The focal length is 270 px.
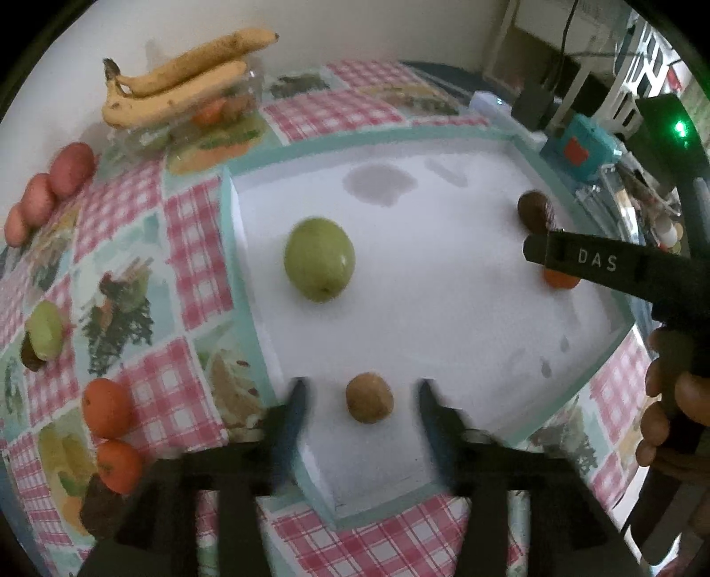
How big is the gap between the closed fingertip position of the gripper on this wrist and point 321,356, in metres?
0.032

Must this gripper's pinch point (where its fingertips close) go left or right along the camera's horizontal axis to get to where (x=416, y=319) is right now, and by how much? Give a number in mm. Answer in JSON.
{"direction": "right", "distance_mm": 35}

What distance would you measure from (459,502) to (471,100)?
458 mm

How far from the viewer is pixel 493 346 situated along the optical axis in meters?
0.164

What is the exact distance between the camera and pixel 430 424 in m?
0.089

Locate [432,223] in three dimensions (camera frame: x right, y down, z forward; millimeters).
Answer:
(54, -66, 191)

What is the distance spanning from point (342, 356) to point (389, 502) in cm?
8.5

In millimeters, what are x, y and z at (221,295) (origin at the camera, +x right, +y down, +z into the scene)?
(-90, -11, 162)

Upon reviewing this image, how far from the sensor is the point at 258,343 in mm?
131

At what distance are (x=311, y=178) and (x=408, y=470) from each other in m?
0.216

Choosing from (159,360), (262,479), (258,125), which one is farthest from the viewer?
(258,125)

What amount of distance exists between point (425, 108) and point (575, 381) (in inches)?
12.74

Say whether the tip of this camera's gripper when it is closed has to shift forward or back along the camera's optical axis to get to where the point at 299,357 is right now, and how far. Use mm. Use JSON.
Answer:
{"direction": "forward", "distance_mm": 20}

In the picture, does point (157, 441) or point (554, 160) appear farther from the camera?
point (554, 160)

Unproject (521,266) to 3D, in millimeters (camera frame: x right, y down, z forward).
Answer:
(129, -37, 189)

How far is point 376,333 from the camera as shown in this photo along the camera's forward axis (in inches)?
6.29

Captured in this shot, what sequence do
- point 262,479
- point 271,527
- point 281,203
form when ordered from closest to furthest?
1. point 262,479
2. point 271,527
3. point 281,203

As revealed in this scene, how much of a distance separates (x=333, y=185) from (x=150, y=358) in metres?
0.184

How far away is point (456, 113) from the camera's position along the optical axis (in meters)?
0.257

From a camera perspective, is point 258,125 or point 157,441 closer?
point 157,441

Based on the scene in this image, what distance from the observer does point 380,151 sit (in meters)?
0.204

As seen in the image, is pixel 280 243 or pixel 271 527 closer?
pixel 271 527

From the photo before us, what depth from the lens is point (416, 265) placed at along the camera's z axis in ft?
0.582

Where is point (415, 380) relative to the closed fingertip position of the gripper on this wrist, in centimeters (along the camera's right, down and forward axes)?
(3.3, 0.5, 2.2)

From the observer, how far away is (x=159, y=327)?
0.490 ft

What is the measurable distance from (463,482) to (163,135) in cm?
36.6

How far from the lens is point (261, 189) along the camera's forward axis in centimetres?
18.8
